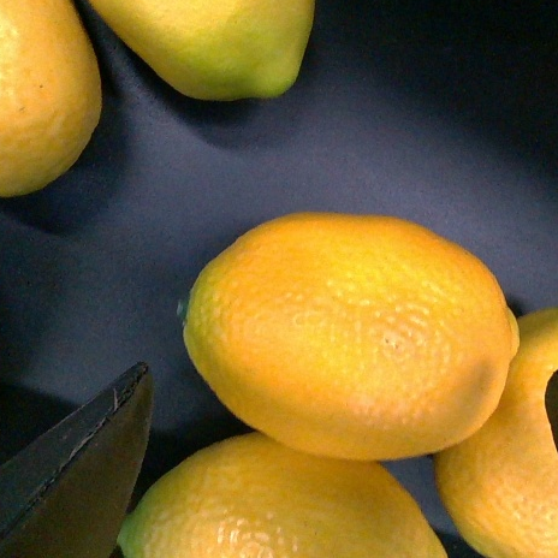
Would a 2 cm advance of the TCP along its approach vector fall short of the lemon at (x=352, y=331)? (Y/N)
N
